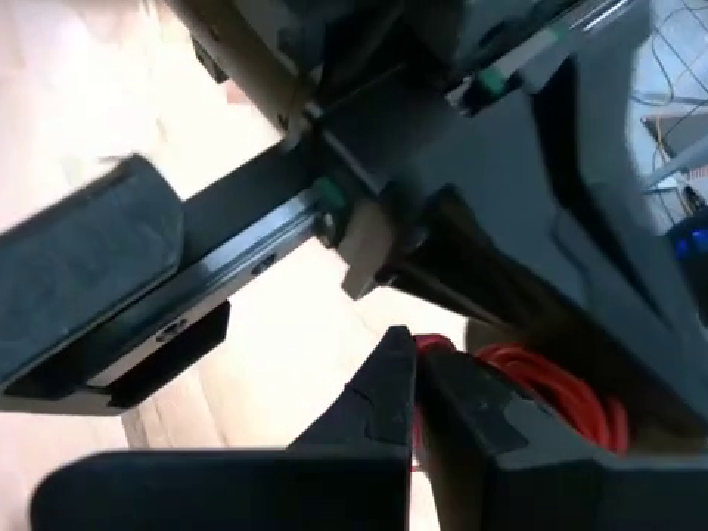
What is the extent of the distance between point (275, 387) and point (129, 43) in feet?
0.963

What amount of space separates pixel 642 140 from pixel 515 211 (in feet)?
10.843

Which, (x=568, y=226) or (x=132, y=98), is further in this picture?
(x=132, y=98)

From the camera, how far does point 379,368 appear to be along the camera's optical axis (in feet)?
0.276

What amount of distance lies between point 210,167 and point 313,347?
0.154 m

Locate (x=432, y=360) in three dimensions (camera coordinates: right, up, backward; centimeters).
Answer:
(1.5, -1.8, -8.8)

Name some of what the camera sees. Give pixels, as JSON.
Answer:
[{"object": "thin red strand", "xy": [416, 425]}]

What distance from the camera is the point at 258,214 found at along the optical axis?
84 millimetres

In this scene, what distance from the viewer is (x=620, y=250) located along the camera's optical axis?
83mm

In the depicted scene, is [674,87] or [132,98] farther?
[674,87]

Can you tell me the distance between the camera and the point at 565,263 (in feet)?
0.259

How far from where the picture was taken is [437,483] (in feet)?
0.277

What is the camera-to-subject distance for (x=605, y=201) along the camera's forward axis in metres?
0.084

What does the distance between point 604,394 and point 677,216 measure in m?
2.919

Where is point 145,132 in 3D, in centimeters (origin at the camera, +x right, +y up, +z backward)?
(-14.9, 9.5, -34.6)

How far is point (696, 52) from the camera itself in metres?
3.902

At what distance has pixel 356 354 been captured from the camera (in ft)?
1.084

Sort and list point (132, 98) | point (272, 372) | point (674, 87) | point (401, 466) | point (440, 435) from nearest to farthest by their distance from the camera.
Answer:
point (401, 466) → point (440, 435) → point (272, 372) → point (132, 98) → point (674, 87)
